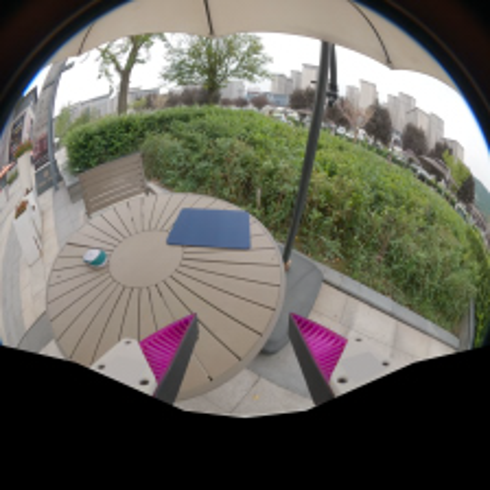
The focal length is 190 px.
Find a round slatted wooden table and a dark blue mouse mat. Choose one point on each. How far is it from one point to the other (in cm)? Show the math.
Round slatted wooden table: pixel (154, 285), depth ≈ 41.8 cm
Dark blue mouse mat: pixel (211, 228), depth ≈ 60.2 cm
Gap across the image ≈ 18.6 cm
Depth gap = 60.2 - 41.8 = 18.4 cm
Total distance = sqrt(gap across the image^2 + depth gap^2) = sqrt(18.6^2 + 18.4^2) = 26.2 cm
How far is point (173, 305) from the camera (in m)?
0.387
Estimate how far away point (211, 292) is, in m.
0.426
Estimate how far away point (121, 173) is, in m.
0.979
